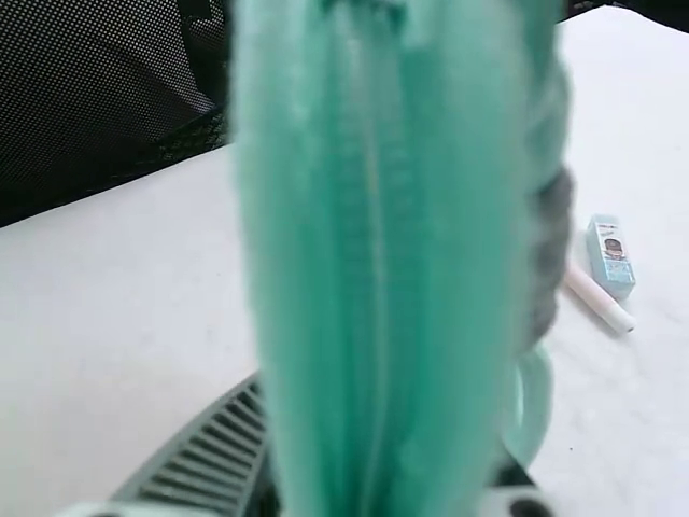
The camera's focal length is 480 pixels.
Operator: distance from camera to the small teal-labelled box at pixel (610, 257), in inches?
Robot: 10.0 in
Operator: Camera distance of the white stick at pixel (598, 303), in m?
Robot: 0.248 m
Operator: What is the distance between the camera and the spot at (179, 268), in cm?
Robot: 30.0 cm
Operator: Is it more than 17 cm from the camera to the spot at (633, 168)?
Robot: yep
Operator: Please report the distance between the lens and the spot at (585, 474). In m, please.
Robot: 0.202 m
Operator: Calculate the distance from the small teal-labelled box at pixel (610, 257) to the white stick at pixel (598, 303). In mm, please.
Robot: 26 mm
